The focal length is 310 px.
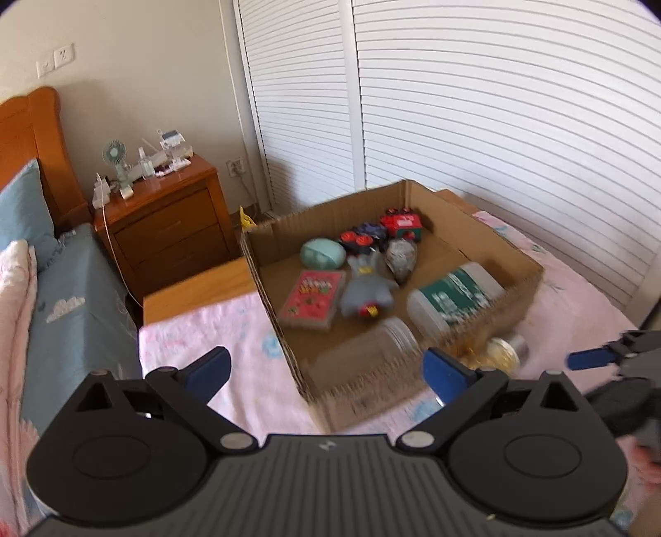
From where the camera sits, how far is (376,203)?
0.377 meters

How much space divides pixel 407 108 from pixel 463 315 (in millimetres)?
466

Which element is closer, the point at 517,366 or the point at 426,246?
the point at 517,366

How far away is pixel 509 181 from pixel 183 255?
3.265ft

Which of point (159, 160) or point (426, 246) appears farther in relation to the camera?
point (159, 160)

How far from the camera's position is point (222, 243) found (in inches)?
42.34

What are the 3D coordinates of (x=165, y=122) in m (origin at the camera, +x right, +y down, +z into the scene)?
(-0.650, -0.612, 1.011)

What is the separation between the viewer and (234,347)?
0.936 feet

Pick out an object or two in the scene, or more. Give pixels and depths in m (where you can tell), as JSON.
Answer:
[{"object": "cardboard box", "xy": [512, 285]}, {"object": "red card pack", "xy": [312, 300], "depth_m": 0.285}, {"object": "wooden nightstand", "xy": [165, 223], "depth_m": 0.894}, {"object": "blue pillow", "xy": [21, 211]}, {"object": "green-labelled bottle", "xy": [455, 295], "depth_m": 0.234}, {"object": "clear jar", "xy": [372, 343]}]

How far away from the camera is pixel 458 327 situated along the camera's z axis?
0.192 m

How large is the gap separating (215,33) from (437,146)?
112.1 centimetres

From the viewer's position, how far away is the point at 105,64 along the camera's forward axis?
729mm

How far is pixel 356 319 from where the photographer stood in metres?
0.265

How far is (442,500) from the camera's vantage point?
3.8 cm

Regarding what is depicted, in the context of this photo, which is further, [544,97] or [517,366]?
[544,97]

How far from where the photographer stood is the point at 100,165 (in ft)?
2.941

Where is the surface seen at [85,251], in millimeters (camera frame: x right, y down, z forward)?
(-676, -55, 661)

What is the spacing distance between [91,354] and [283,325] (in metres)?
0.450
